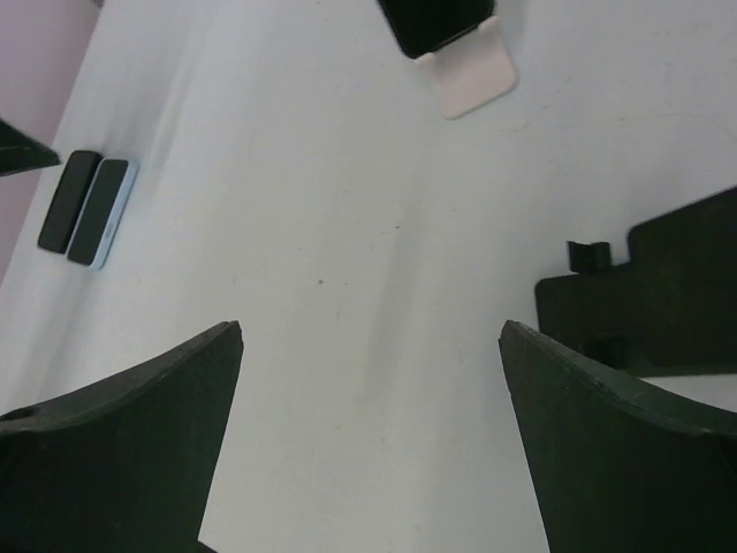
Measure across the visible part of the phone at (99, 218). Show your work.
Actual size ≈ 14.3 cm
Edges: (83, 264), (120, 160)
Apparent size = sqrt((120 - 83)^2 + (264 - 160)^2) = 110 px
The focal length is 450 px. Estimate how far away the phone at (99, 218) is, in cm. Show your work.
Distance = focal length * actual size / apparent size = 450 * 14.3 / 110 = 58.5 cm
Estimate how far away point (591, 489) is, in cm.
8.8
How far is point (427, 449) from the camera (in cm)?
32.6
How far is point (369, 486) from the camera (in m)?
0.340
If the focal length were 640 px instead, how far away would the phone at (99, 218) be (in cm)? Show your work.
Distance = focal length * actual size / apparent size = 640 * 14.3 / 110 = 83.2 cm
